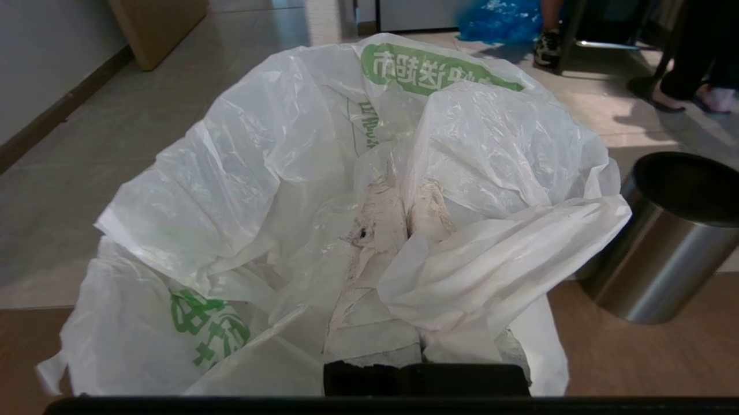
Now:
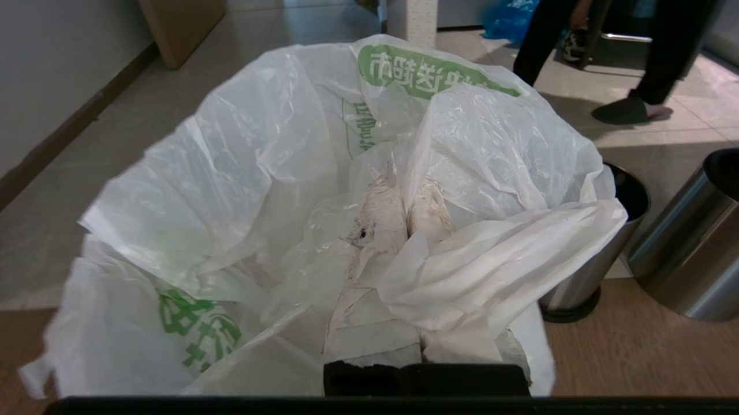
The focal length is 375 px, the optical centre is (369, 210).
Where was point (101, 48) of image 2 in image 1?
[73, 49]
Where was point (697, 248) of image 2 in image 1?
[628, 252]
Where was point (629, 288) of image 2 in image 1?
[570, 291]
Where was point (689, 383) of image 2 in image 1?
[618, 385]
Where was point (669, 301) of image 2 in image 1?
[609, 305]
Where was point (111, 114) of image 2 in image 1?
[81, 115]
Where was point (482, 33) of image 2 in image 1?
[458, 35]
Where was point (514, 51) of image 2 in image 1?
[487, 53]
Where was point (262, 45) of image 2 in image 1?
[239, 47]
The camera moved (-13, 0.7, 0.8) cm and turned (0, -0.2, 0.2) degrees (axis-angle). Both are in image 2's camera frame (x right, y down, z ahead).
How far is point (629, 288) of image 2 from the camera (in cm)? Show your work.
Match in image 1: (570, 291)
Lens distortion: small
Corrected for the turn = (570, 291) rotated by (0, 0.2, -0.2) degrees = (572, 290)
Shift in x = 572 - 629 = -57 px
Pixels from centre = 572 - 369 = 203 px
Depth = (focal length · move right - pixels from centre · move ahead) / shift = (375 · (-13) - 203 · 0.8) / (-57) = (-4875 - 162.4) / (-57) = -5037.4 / (-57) = 88.4 cm
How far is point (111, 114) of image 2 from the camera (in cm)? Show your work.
Match in image 1: (81, 115)
Lens distortion: small
Corrected for the turn = (81, 115) rotated by (0, 0.2, -0.2) degrees = (83, 116)
Shift in x = 83 - 111 = -28 px
Pixels from centre = 83 - 369 = -286 px
Depth = (focal length · move right - pixels from centre · move ahead) / shift = (375 · (-13) - (-286) · 0.8) / (-28) = (-4875 - (-228.8)) / (-28) = -4646.2 / (-28) = 165.9 cm
